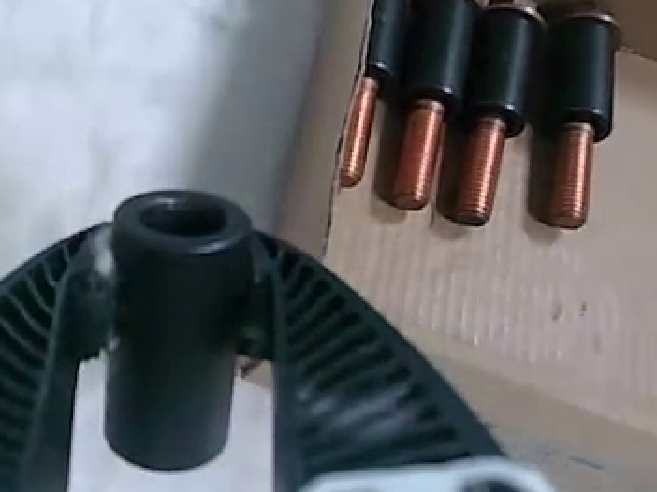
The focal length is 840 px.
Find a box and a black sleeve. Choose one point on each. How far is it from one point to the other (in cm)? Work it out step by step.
Box: pixel (575, 330), depth: about 21.9 cm
Black sleeve: pixel (176, 330), depth: about 12.5 cm
Gap across the image: about 10.2 cm
Depth gap = 21.9 - 12.5 = 9.4 cm
Straight-line distance = sqrt(gap across the image^2 + depth gap^2) = sqrt(10.2^2 + 9.4^2) = 13.9 cm
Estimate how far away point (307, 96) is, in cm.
23.7
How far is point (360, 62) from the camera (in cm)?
20.5
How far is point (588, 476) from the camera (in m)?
0.189
